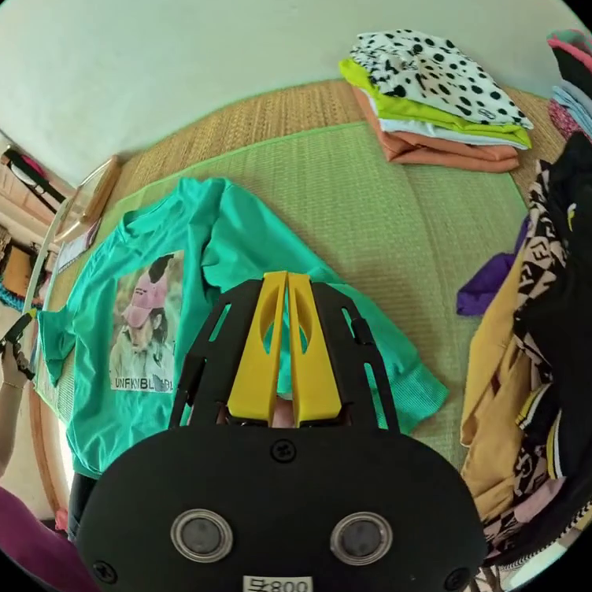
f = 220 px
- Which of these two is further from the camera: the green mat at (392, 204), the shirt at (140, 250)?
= shirt
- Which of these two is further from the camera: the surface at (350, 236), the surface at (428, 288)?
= surface at (350, 236)
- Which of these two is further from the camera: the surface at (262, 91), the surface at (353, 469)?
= surface at (262, 91)
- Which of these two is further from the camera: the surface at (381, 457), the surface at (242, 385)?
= surface at (242, 385)
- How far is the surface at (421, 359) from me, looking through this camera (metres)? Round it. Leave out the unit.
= 0.23
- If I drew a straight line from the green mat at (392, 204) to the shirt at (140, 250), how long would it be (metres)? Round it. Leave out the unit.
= 0.51
